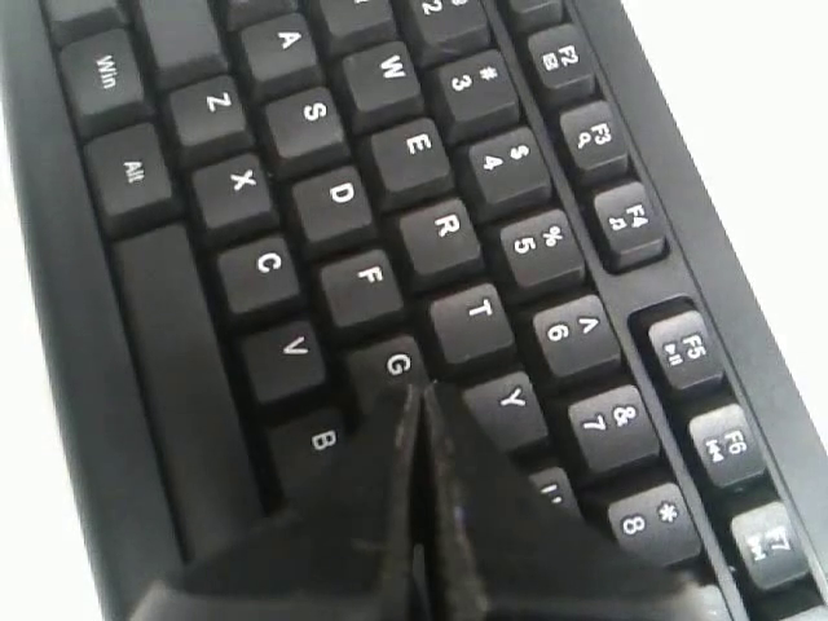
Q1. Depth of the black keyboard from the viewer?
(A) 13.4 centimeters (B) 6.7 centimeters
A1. A

